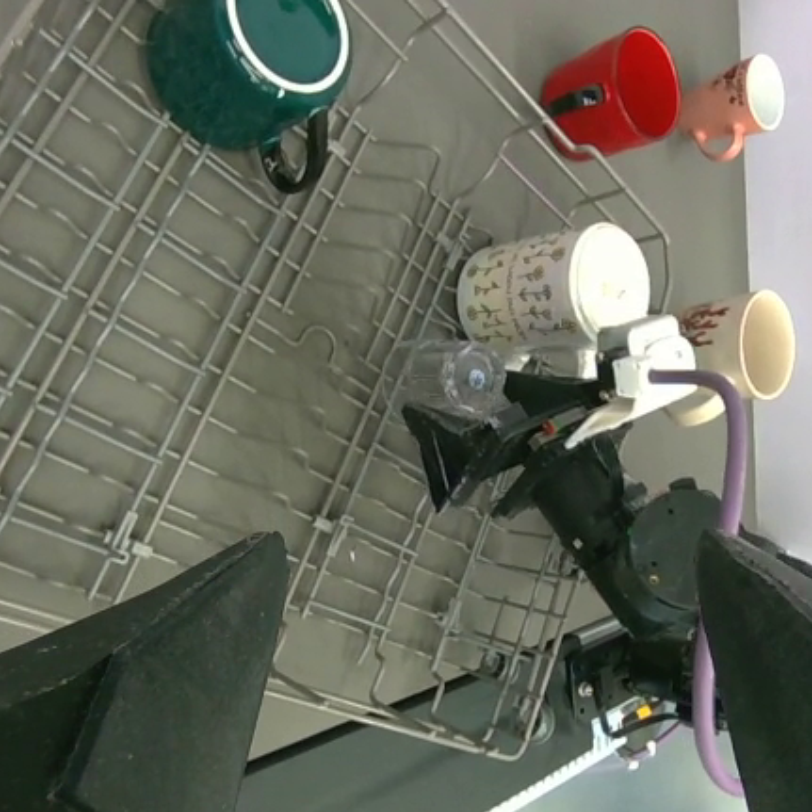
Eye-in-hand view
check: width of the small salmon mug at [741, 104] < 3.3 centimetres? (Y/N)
N.
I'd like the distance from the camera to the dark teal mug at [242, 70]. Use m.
0.369 metres.
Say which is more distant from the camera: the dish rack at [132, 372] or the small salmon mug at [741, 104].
The small salmon mug.
